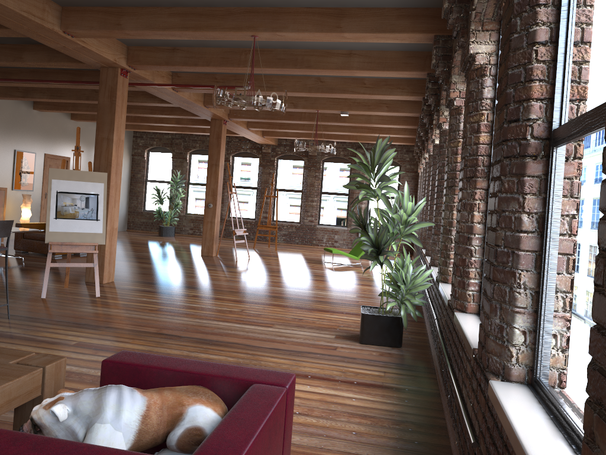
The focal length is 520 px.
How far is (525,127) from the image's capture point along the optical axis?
2174mm

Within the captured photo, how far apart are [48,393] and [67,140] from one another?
1302 cm

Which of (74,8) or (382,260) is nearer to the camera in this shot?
(382,260)

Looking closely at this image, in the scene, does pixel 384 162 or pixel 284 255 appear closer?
pixel 384 162

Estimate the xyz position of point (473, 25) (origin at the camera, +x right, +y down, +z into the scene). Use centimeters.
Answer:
(117, -122, 361)

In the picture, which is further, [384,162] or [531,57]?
[384,162]

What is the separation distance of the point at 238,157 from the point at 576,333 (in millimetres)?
15635

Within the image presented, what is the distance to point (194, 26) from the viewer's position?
5675 millimetres

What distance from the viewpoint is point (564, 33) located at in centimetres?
210

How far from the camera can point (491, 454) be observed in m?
2.04

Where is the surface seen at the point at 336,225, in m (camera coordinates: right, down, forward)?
(1.04, 0.69, 16.28)

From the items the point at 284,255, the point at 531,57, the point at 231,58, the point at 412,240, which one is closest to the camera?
the point at 531,57

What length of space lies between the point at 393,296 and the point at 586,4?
141 inches

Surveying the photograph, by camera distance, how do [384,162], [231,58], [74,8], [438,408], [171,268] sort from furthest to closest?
[171,268] → [231,58] → [74,8] → [384,162] → [438,408]

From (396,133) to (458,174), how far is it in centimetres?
762

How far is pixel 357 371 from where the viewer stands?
14.3 feet

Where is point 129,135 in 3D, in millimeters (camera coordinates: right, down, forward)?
(-5683, -2199, 17153)

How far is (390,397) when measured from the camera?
381 centimetres

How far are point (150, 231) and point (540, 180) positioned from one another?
16291mm

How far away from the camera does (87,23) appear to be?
19.4 feet

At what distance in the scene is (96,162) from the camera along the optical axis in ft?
24.6

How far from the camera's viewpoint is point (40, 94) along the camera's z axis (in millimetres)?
10976

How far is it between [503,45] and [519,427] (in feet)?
5.46
